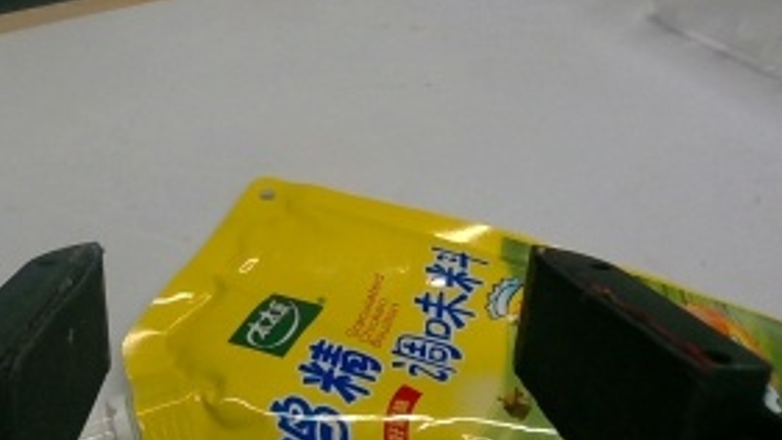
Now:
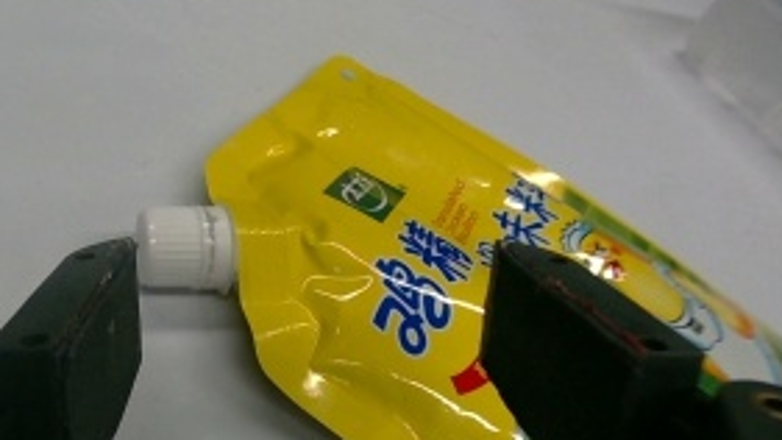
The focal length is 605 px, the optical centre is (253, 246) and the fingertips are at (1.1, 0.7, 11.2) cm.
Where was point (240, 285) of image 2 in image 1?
out of view
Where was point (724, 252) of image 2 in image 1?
[724, 235]
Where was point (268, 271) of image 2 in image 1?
out of view
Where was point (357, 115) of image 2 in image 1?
[275, 236]
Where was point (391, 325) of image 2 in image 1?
out of view
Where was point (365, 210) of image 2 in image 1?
[268, 347]
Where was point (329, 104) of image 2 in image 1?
[248, 234]
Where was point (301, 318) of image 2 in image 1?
out of view
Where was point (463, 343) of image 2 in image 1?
out of view
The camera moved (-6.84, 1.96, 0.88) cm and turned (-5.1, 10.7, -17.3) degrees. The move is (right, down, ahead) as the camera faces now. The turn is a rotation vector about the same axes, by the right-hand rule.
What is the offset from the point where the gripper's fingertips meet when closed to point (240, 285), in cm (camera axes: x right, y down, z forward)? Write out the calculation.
Same point in image 1: out of view, so can't triangulate
Depth ≈ 14.8 cm
Right of the camera = (x − centre x) × depth ÷ focal length = (240 − 253) × 14.8 ÷ 605 = -0.3 cm
Down from the camera = (y − centre y) × depth ÷ focal length = (285 − 246) × 14.8 ÷ 605 = 1.0 cm
Offset = (right, down, depth) − fingertips = (-0.3, 1.0, 14.8) − (1.1, 0.7, 11.2) = (-1.4, 0.3, 3.6) cm
Between the fingers? no
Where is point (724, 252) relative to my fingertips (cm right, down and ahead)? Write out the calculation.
Same point in image 1: (724, 235)
Lens distortion: small
Corrected for the turn = (724, 235) rotated by (5.1, -10.7, 17.3) degrees = (556, 295)
Disparity in x = 556 − 724 = -168 px
Pixels from centre = 556 − 253 = 303 px
Depth = (focal length × move right − pixels from centre × move ahead) ÷ disparity = (605 × (-6.84) − 303 × 0.88) ÷ (-168) = (-4138.2 − 266.64) ÷ (-168) = -4404.84 ÷ (-168) = 26.2 cm
Right of the camera ≈ 20.7 cm
Down from the camera ≈ 0.2 cm
Offset = (right, down, depth) − fingertips = (20.7, 0.2, 26.2) − (1.1, 0.7, 11.2) = (19.6, -0.5, 15.0) cm
Between the fingers? no
